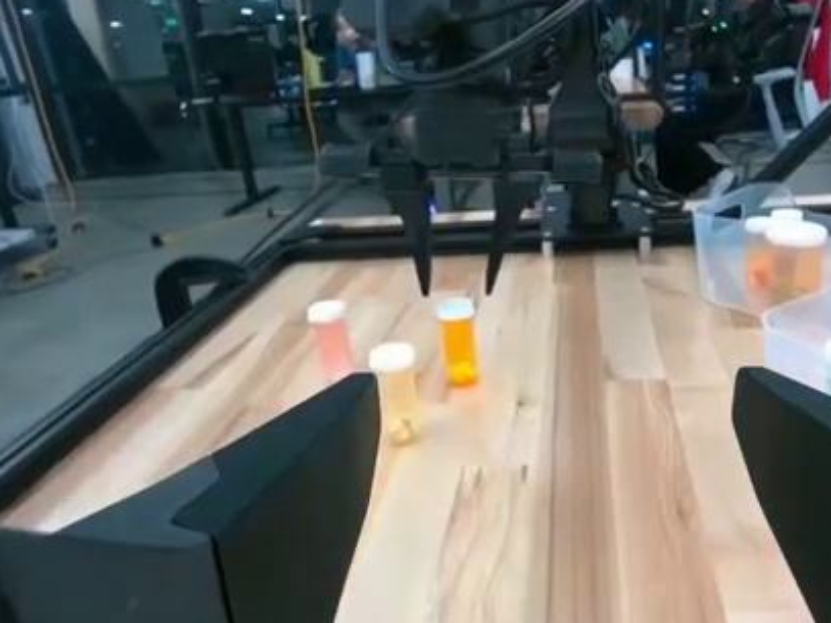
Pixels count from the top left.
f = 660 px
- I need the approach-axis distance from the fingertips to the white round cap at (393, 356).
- About 272mm.
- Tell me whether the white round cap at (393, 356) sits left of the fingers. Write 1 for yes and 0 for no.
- 1
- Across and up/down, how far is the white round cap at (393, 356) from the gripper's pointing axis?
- Left 73mm / down 126mm.
